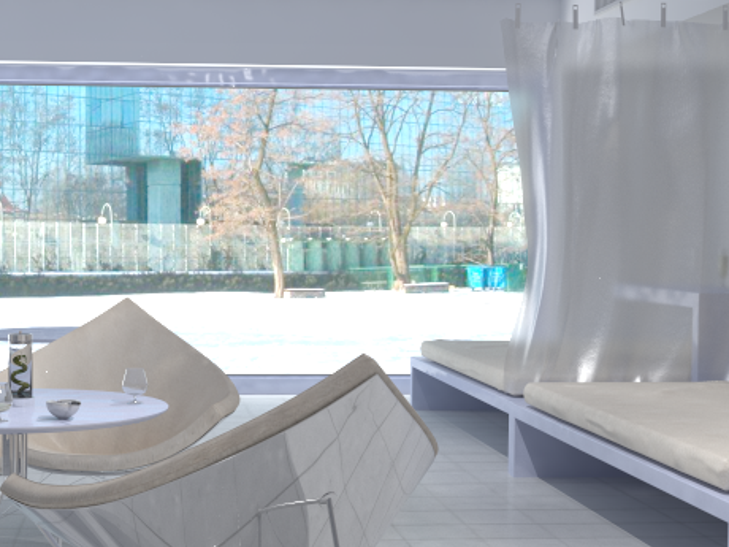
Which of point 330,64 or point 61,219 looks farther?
point 61,219

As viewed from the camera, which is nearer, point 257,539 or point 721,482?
point 257,539

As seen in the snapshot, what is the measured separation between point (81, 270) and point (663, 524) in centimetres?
605

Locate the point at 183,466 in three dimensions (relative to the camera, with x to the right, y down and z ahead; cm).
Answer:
(-34, 36, 257)

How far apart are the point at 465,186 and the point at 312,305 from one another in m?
1.42

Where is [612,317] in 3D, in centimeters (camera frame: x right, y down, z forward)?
(101, 18, 586)

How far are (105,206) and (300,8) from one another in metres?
2.44

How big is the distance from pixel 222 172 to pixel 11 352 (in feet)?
21.9

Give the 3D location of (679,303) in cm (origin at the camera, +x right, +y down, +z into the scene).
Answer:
(129, 13, 593)

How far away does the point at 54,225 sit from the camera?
10006mm

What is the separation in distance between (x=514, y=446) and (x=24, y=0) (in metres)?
4.25

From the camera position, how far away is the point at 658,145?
5.92 meters

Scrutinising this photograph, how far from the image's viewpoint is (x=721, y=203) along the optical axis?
5960 millimetres

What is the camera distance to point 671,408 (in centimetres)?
489

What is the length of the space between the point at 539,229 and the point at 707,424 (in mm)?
1589

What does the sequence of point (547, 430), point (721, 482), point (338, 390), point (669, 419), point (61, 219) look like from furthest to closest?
point (61, 219) > point (547, 430) > point (669, 419) > point (721, 482) > point (338, 390)

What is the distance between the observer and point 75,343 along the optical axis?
15.8 ft

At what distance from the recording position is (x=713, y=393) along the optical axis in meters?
5.30

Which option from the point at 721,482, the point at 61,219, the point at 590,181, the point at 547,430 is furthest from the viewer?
the point at 61,219

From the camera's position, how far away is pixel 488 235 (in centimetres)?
1050

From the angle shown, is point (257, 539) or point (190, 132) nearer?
point (257, 539)

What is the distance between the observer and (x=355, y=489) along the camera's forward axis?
9.13 feet

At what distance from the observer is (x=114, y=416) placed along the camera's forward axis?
3.40 metres
